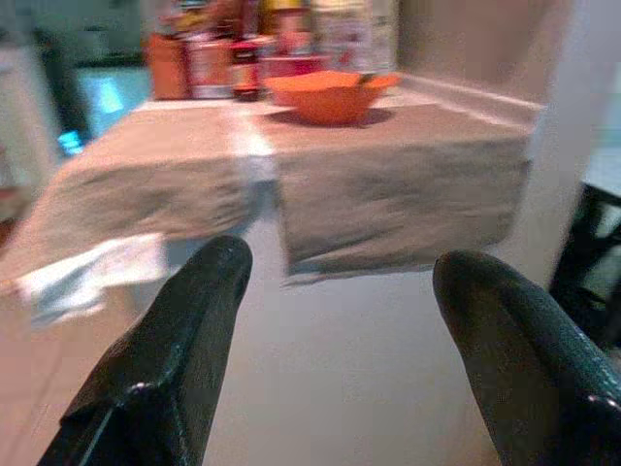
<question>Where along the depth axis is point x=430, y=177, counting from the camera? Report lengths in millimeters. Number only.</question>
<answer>491</answer>
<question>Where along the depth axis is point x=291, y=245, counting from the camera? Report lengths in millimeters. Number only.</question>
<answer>487</answer>
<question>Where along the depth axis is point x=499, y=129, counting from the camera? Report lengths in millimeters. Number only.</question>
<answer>519</answer>
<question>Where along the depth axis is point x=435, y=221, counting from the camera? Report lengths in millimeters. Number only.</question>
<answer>524</answer>
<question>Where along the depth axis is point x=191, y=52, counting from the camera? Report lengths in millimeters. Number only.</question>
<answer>776</answer>
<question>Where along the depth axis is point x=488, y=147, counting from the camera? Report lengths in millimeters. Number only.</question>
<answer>489</answer>
